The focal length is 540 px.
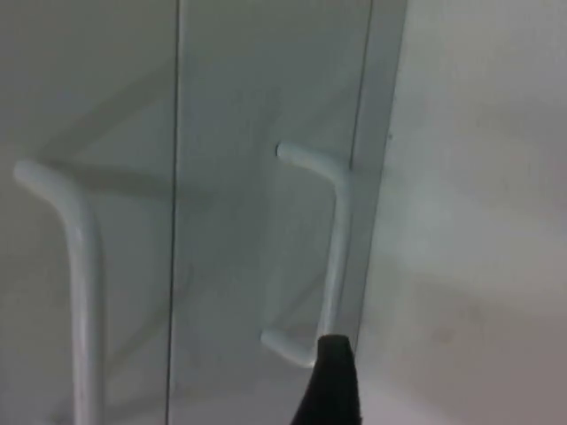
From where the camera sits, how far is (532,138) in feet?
0.540

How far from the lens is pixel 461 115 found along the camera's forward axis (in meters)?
0.177

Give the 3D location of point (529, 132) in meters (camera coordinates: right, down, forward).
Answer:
(0.073, -0.027, 0.165)

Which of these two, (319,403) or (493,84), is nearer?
(319,403)

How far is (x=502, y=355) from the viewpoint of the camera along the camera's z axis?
181 millimetres

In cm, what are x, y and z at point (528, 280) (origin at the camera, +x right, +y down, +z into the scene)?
(7.6, 1.8, 17.1)

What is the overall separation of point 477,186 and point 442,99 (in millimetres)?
31

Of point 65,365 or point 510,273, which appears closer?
point 65,365

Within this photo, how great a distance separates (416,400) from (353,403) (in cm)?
13.1

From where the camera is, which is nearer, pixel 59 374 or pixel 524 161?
pixel 59 374

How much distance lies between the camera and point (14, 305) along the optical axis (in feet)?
0.413

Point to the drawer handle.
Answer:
(337, 258)

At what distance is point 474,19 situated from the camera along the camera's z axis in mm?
171

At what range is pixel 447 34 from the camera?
17.7 centimetres

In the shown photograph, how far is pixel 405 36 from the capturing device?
19.0cm

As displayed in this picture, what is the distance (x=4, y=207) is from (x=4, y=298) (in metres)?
0.021

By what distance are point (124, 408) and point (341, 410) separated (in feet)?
0.309

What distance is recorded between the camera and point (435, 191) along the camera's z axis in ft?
0.612
